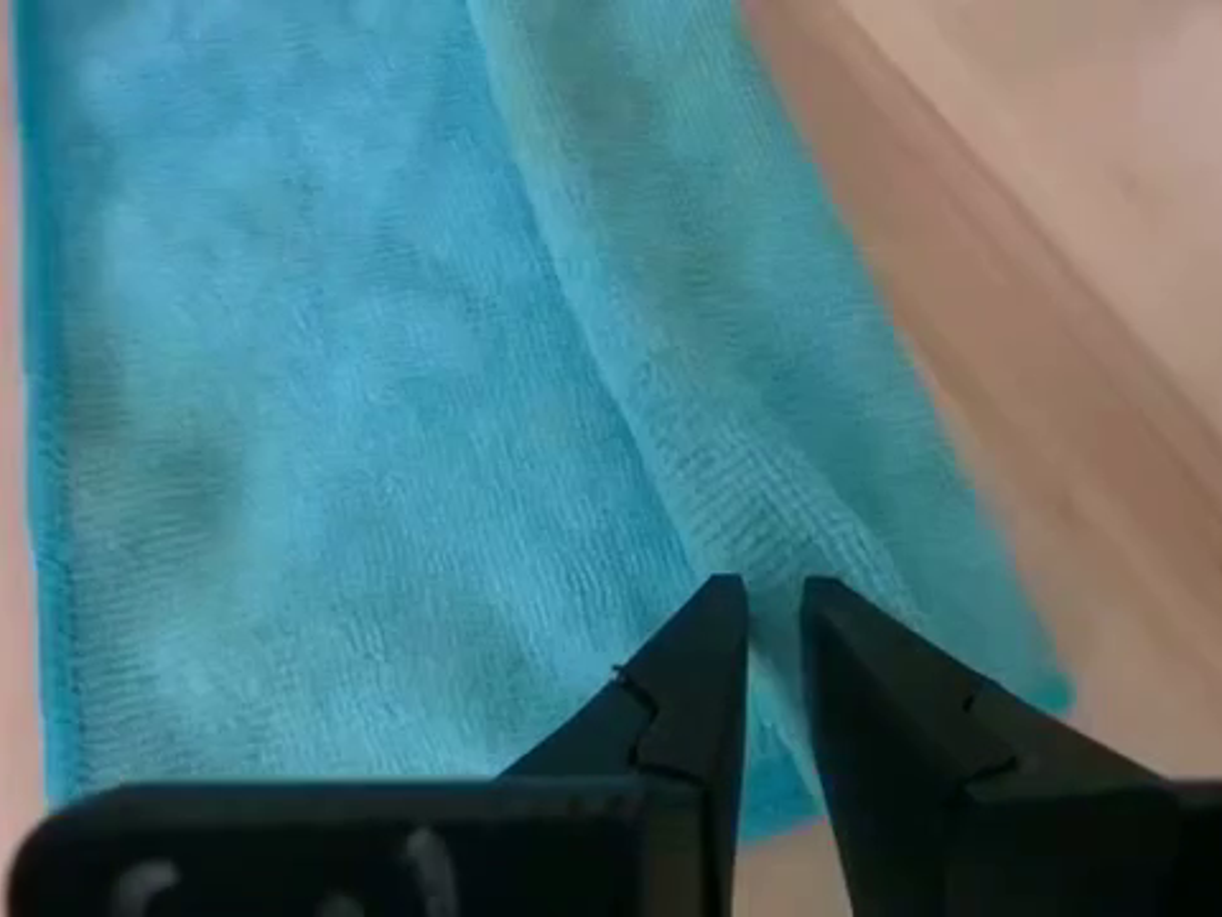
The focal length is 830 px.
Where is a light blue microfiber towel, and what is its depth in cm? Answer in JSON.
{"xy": [472, 380], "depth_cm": 14.1}
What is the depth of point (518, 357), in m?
0.141
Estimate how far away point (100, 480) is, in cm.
13.9
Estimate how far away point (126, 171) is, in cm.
15.7
